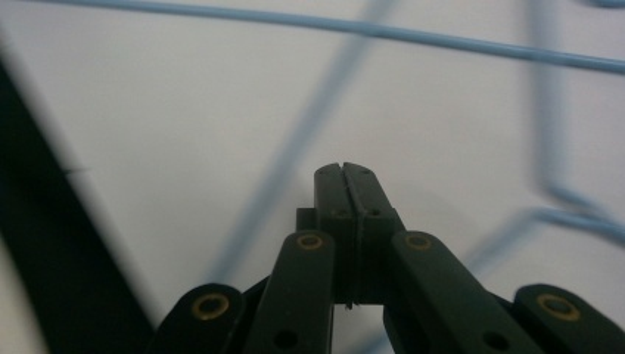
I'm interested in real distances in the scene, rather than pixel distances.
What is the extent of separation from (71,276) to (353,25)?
174 mm

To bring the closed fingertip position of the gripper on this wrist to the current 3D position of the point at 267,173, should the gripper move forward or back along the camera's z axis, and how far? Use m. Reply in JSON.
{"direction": "forward", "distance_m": 0.030}

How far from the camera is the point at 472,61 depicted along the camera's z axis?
14.7 cm

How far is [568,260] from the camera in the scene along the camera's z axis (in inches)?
4.85

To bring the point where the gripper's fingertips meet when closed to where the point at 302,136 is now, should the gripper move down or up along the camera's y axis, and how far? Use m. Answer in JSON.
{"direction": "up", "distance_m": 0.027}

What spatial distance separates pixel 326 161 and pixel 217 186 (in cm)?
5.0

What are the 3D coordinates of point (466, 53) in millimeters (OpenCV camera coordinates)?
(73, -58, 148)

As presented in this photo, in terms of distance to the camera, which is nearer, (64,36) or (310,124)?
(310,124)

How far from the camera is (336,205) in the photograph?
0.08 m

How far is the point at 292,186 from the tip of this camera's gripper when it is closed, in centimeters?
3.3

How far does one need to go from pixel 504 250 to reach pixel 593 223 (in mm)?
36

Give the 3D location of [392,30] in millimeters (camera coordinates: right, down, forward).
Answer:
(40, -71, 154)

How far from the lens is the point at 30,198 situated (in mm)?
149

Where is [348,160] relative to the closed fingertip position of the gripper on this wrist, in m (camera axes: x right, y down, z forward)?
(0.007, -0.016, 0.029)

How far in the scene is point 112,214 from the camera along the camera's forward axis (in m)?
0.14

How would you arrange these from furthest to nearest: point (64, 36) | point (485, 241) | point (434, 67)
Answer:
point (64, 36)
point (434, 67)
point (485, 241)

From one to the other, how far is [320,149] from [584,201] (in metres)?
0.11

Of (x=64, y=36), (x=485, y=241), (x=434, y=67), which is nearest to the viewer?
(x=485, y=241)

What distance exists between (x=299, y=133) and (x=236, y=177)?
35 mm

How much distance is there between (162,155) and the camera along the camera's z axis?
0.15m

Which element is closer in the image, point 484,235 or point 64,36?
point 484,235

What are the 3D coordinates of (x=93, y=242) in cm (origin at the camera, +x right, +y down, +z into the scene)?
(-9.7, 2.9, 14.1)

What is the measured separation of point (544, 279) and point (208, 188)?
142mm

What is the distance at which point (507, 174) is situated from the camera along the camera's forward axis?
0.438 ft

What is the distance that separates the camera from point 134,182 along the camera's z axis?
0.480 feet

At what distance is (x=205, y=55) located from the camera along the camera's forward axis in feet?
0.53

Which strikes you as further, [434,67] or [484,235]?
[434,67]
